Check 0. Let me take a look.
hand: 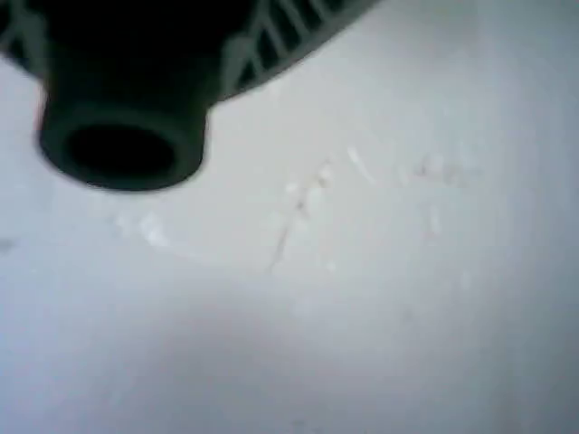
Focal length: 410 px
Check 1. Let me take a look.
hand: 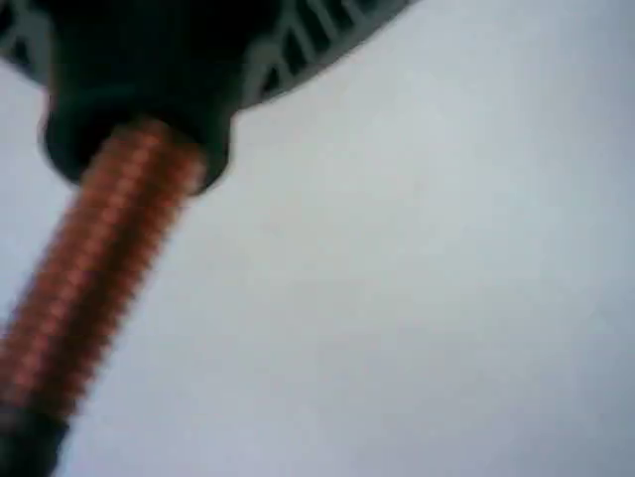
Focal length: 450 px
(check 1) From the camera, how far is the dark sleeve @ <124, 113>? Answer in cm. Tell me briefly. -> Depth: 5.6 cm.
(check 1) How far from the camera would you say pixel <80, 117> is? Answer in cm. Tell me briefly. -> Looks like 5.6 cm.
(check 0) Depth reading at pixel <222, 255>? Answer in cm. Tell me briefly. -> Estimated at 21.0 cm.
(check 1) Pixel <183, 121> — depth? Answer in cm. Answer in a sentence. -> I'd estimate 5.7 cm.
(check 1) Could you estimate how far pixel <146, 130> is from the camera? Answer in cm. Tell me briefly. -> Around 5.6 cm.
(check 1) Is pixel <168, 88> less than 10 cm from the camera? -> Yes.
